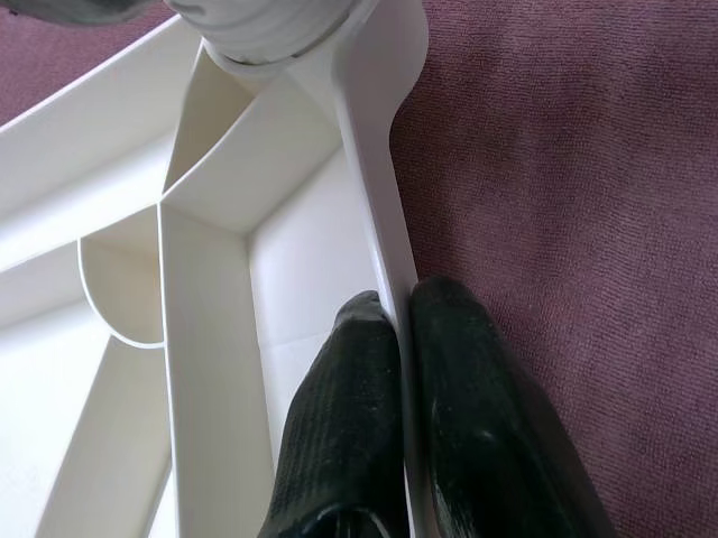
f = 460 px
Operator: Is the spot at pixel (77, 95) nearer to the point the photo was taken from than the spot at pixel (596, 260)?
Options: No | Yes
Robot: No
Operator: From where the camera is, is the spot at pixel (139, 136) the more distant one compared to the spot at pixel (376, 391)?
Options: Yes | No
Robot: Yes
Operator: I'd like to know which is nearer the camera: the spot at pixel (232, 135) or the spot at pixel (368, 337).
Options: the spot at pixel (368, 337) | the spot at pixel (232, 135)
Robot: the spot at pixel (368, 337)
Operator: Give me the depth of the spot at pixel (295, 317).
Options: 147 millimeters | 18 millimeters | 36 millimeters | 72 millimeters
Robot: 147 millimeters
